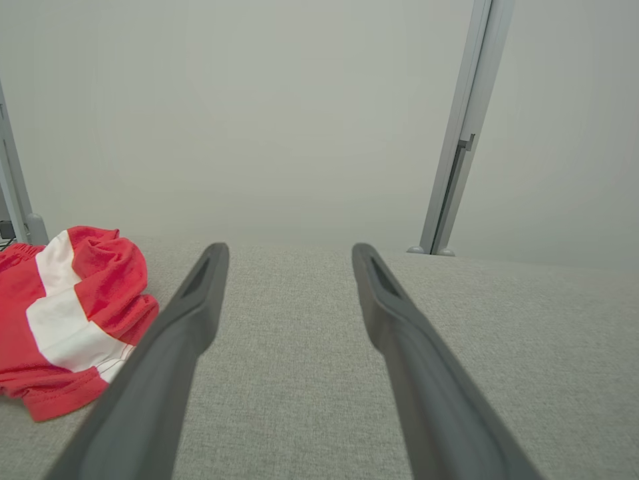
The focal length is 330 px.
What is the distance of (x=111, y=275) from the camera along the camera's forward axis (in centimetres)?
27.5

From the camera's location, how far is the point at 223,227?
778 mm

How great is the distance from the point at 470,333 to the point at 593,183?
2.056 ft

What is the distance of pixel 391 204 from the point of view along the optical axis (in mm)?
741

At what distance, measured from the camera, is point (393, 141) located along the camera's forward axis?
2.233 ft

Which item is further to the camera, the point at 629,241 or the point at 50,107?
the point at 629,241

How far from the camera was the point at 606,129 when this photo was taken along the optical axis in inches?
25.75

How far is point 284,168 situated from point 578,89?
595mm

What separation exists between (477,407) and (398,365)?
0.02 metres

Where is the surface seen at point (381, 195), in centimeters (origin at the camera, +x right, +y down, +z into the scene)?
(13.9, -10.0, 73.2)

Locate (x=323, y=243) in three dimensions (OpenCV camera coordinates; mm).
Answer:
(11, 9, 782)

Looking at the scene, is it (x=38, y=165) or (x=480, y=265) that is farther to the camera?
(x=38, y=165)

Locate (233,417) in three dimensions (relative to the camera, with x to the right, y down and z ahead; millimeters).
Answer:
(-58, 120, 218)

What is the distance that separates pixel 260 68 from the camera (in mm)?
626

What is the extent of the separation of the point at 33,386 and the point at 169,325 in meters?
0.22

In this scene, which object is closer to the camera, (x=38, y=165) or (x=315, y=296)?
(x=315, y=296)

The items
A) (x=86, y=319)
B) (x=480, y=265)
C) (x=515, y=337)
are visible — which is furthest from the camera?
(x=480, y=265)

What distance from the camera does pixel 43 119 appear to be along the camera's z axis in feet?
2.20

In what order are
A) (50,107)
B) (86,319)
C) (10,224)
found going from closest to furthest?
(86,319) < (50,107) < (10,224)

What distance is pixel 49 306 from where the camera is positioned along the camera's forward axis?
0.24 meters

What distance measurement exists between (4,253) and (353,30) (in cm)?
63.0

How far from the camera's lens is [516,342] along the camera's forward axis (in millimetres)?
307

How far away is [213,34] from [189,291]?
2.233ft
